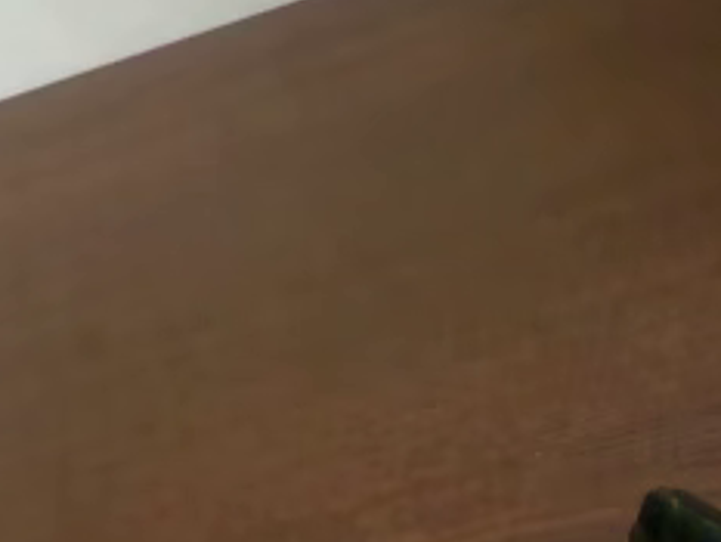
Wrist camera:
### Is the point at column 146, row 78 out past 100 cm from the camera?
no

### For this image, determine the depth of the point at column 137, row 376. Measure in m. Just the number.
0.372

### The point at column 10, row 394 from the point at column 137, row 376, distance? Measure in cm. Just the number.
5.2

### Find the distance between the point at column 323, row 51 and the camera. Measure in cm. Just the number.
55.9

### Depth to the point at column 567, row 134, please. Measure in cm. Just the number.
45.0

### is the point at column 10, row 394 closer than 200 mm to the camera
no

